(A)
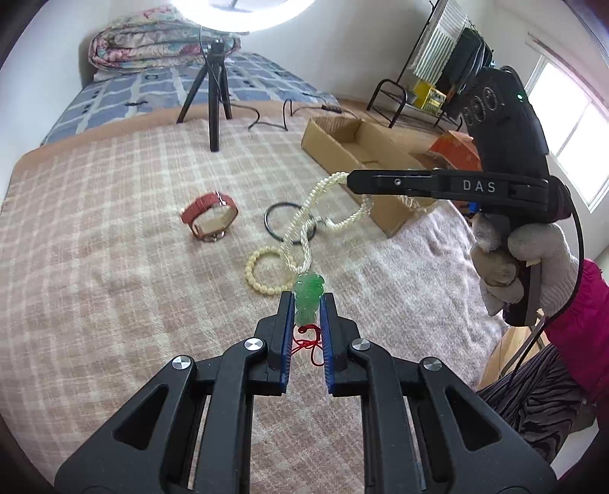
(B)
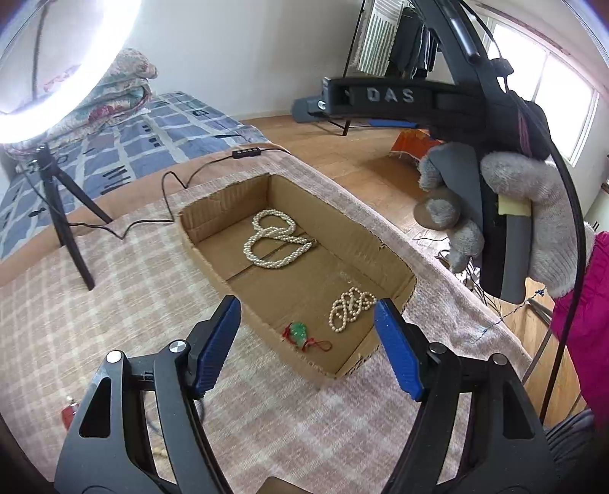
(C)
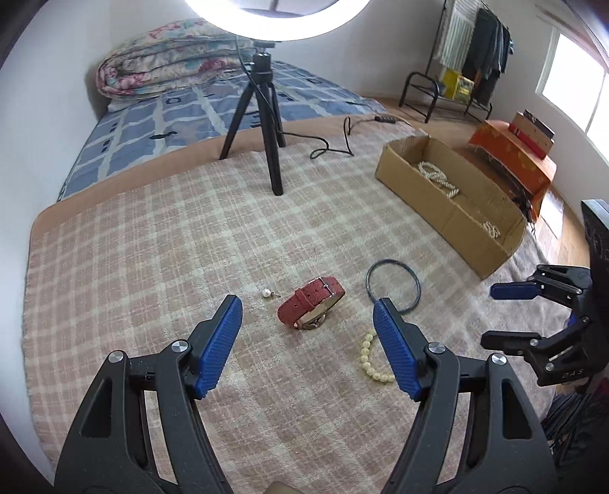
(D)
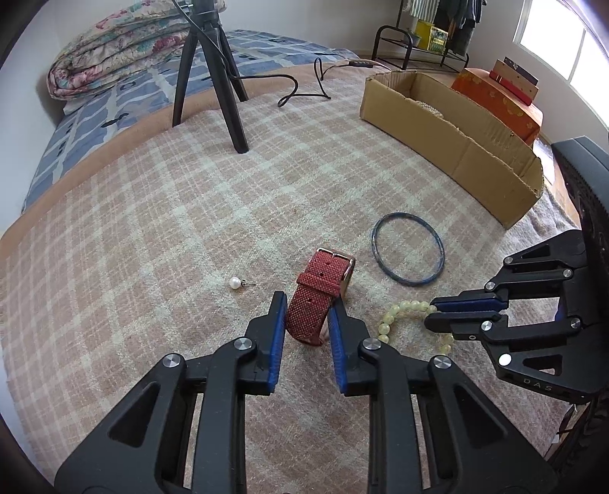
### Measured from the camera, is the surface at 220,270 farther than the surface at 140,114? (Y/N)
N

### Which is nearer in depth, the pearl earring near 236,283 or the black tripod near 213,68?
the pearl earring

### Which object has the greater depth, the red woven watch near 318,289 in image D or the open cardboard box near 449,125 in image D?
the open cardboard box

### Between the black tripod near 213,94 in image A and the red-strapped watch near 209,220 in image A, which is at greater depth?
the black tripod

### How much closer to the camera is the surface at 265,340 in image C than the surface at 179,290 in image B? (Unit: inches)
1.9 inches

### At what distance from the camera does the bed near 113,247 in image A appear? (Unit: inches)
8.2 inches

